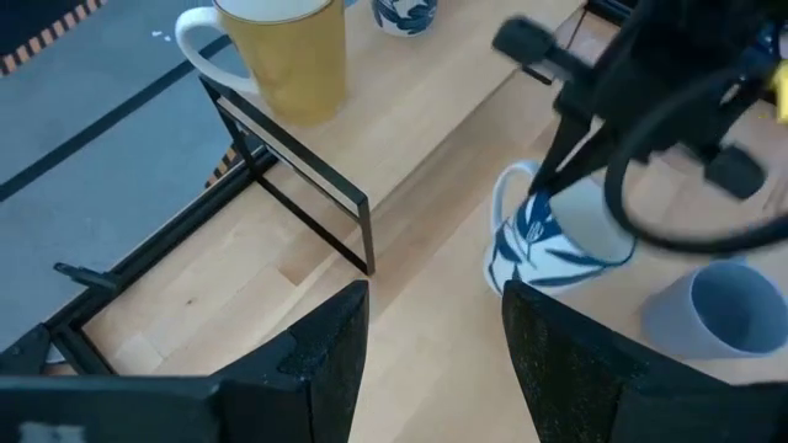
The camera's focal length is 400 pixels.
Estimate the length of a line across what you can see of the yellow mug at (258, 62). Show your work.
True size ≈ 12.6 cm
Edge pixels: (191, 62), (345, 62)
Apparent size = 345 - 191 = 154 px
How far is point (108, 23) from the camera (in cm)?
179.5
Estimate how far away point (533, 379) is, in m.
0.086
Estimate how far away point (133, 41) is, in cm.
175.2
